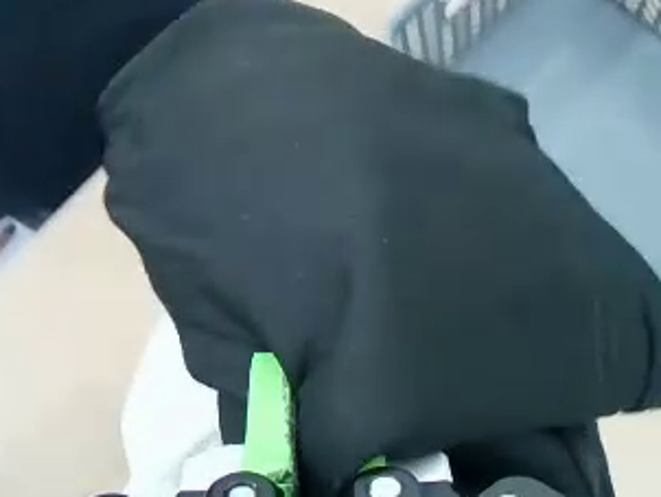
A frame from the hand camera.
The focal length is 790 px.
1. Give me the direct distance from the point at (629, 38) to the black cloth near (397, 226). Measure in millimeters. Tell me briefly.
approx 559 millimeters
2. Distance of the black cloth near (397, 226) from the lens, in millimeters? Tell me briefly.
137 millimeters, roughly.
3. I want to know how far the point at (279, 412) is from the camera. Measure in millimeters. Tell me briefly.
It's 127 millimeters away.
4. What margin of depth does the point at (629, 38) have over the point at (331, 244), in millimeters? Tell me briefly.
About 477 millimeters.
